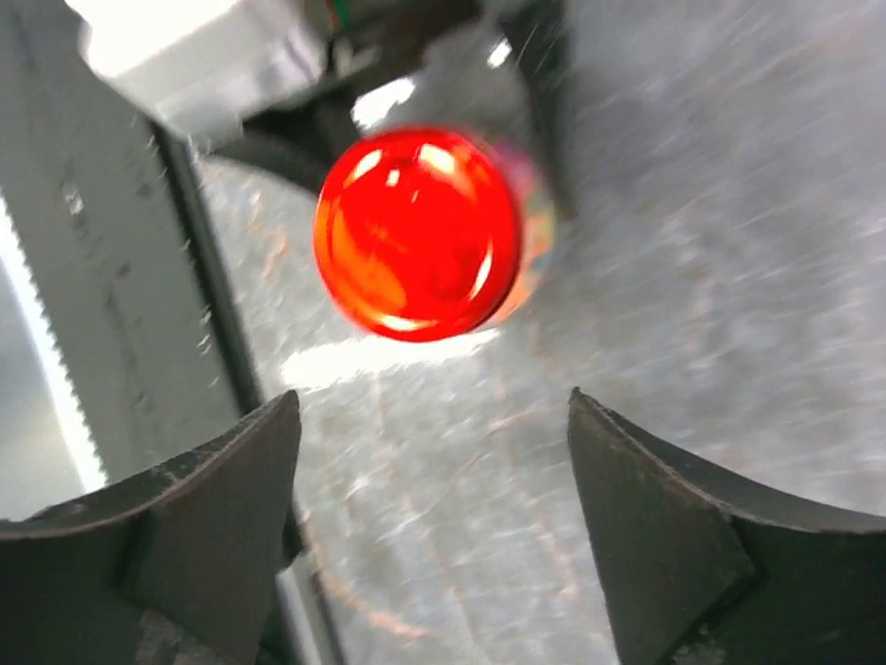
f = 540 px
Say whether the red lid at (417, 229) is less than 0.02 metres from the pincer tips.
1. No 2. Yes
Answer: 1
